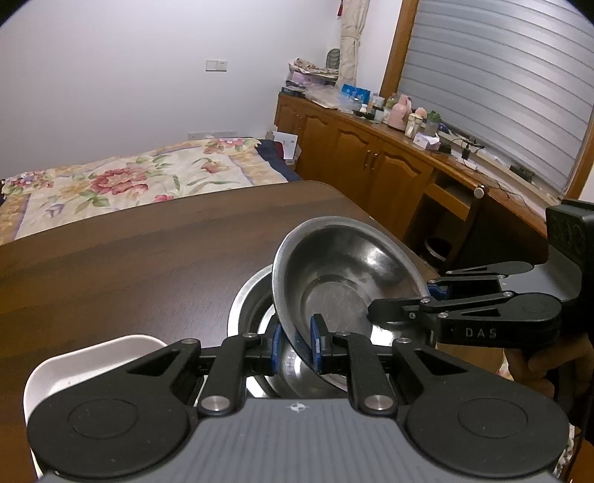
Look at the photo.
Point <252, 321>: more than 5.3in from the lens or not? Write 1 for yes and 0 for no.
1
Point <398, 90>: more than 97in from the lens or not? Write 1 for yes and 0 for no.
0
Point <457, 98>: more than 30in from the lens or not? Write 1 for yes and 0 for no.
1
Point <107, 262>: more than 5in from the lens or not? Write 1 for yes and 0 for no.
1
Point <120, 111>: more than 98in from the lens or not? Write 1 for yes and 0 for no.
0
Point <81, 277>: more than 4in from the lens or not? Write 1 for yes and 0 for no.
1
